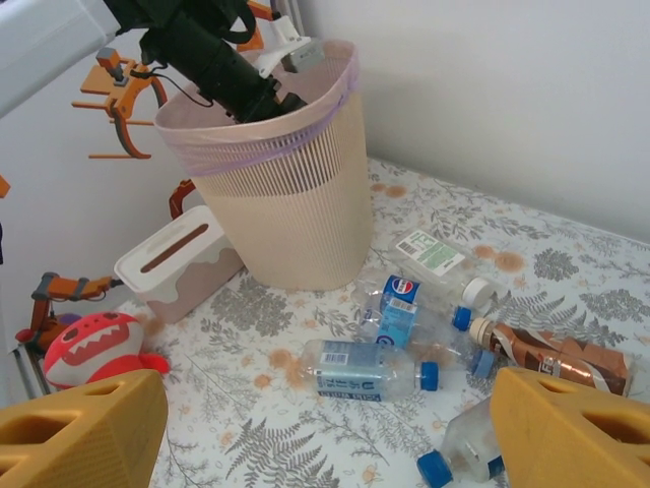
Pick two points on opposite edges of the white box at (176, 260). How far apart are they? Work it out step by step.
Real span ~ 14.5 cm
Opposite edges: (156, 232), (205, 300)
Span in pixels = sqrt((205 - 156)**2 + (300 - 232)**2) = 84 px
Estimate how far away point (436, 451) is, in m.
0.392
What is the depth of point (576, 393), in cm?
7.7
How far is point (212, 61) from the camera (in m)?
0.397
